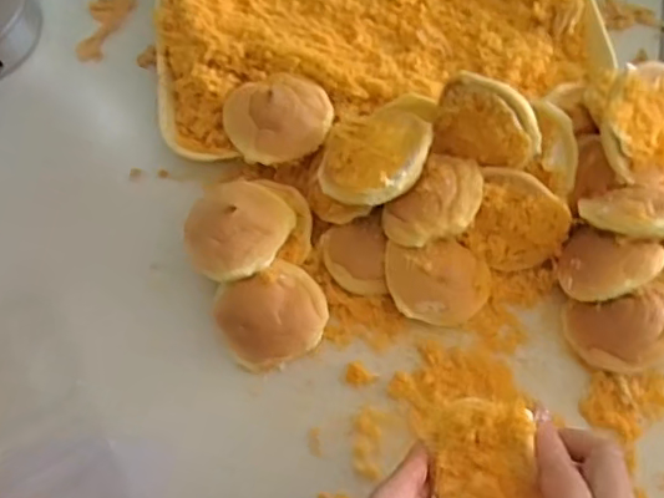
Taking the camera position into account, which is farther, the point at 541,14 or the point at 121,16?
the point at 121,16

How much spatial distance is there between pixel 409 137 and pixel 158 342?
0.24 meters

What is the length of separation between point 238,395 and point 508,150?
0.845 feet

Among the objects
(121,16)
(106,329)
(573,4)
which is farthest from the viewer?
(121,16)

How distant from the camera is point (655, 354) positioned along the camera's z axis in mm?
452

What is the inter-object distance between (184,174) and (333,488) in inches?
11.26

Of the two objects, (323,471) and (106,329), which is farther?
(106,329)

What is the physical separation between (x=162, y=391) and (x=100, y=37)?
13.60 inches

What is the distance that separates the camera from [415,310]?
19.46 inches

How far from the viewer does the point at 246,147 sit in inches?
21.92

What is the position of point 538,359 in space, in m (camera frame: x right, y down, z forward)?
(0.151, 0.080, 0.493)

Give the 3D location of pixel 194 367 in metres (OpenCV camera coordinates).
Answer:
(-0.098, 0.086, 0.514)

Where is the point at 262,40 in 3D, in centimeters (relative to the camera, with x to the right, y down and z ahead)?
(-5.7, -17.3, 59.0)

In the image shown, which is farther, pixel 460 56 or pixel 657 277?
pixel 460 56

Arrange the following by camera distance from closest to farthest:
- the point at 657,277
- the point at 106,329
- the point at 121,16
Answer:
the point at 657,277
the point at 106,329
the point at 121,16

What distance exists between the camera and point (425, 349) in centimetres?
50.1

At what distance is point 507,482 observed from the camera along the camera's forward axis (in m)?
0.38

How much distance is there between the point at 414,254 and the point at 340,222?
2.73 inches

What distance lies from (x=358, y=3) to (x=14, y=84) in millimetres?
319

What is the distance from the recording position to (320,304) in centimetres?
50.7

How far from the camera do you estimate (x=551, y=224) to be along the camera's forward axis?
1.609ft

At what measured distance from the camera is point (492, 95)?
18.37 inches

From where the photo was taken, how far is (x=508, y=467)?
37.7 centimetres
